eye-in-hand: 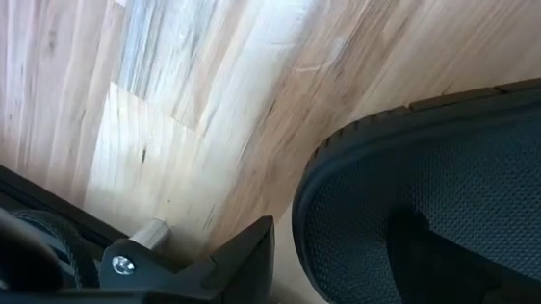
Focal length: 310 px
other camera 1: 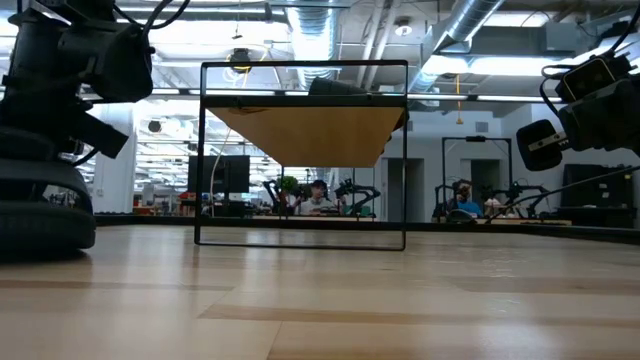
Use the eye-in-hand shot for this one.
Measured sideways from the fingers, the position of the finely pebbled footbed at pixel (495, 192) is 0.051m to the right.
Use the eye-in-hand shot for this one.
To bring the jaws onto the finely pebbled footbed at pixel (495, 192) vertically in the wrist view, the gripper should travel 0.017m up.
